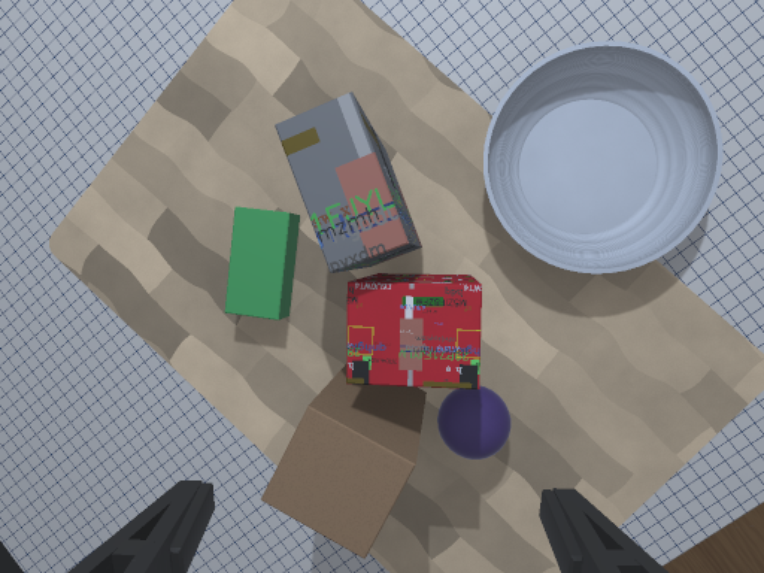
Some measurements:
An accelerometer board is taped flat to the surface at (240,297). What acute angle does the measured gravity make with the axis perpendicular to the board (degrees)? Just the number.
0
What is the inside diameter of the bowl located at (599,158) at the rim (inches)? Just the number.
5
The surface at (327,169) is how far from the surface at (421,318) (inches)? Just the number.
3
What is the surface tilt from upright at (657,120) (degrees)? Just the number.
54
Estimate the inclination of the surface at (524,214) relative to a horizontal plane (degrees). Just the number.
37
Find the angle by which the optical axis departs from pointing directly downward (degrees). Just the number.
8
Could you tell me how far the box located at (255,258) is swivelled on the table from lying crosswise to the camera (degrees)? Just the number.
83
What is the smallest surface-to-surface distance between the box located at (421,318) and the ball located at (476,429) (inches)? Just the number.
1
